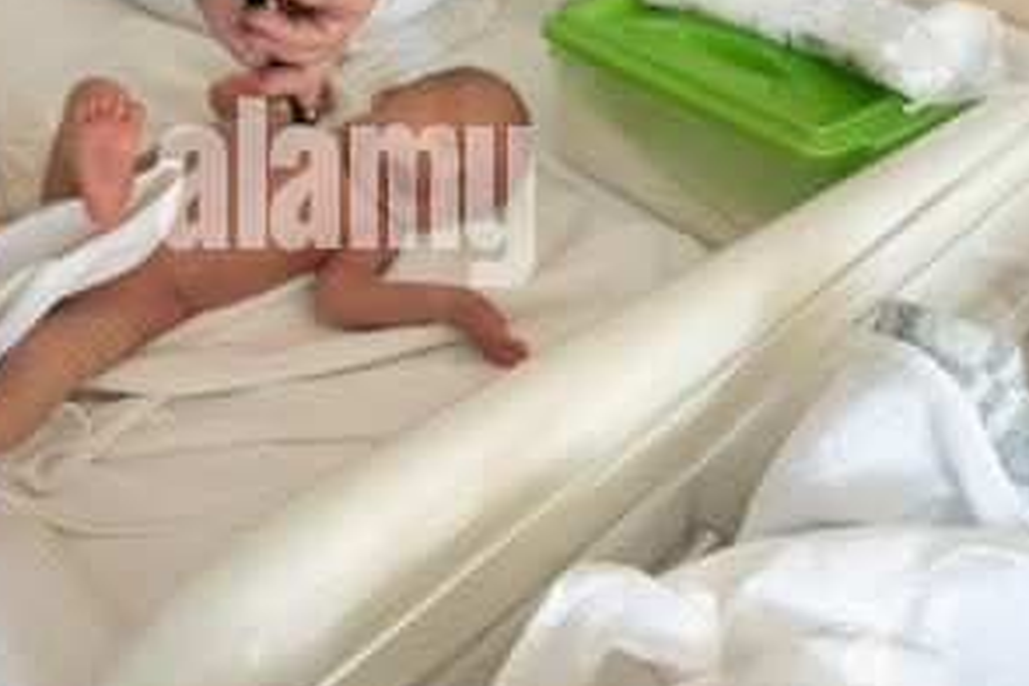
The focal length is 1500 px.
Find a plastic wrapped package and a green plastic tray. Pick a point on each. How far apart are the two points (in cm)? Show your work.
Plastic wrapped package: at (813, 5), depth ≈ 89.9 cm
Green plastic tray: at (743, 82), depth ≈ 90.0 cm
Offset across the image ≈ 6.2 cm
Depth offset = 90.0 - 89.9 = 0.1 cm
Total distance = √(offset across the image² + depth offset²) = √(6.2² + 0.1²) = 6.2 cm
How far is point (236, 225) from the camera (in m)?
0.898
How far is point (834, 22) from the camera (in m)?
0.889
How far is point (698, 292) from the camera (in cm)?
65.3
